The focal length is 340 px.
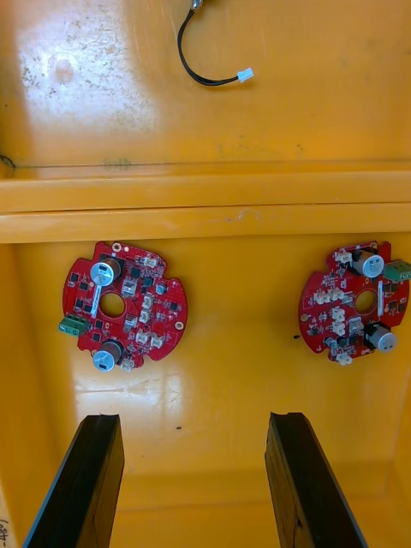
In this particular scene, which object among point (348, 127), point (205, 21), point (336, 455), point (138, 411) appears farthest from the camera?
point (336, 455)

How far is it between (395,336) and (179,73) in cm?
23.2

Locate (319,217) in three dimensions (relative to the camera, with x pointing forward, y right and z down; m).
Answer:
(0.169, 0.061, -0.024)

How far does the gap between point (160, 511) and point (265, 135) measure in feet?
1.11

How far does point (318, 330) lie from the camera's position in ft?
0.80

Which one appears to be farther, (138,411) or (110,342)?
(138,411)

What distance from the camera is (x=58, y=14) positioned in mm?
194

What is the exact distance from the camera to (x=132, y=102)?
20.9 centimetres

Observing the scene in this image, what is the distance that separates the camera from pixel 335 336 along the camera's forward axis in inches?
9.79

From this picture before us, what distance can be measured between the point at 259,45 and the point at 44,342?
0.25 metres

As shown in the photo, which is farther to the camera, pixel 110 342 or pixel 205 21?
pixel 110 342

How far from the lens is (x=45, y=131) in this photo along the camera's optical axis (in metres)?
0.21

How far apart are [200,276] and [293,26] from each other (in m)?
0.17

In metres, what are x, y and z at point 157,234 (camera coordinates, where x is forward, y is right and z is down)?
(0.168, -0.020, -0.016)

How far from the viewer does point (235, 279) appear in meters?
0.25

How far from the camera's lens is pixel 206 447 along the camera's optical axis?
293 millimetres

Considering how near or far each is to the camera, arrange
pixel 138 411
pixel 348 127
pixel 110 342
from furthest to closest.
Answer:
pixel 138 411, pixel 110 342, pixel 348 127

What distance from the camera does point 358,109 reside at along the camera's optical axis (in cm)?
21.5

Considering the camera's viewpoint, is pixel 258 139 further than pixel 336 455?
No

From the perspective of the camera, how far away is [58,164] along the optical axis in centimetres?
21.9

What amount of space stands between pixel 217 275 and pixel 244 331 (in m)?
0.05

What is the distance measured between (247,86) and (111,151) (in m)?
0.10

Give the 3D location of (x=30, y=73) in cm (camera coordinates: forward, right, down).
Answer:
(20.2, -10.2, -11.7)
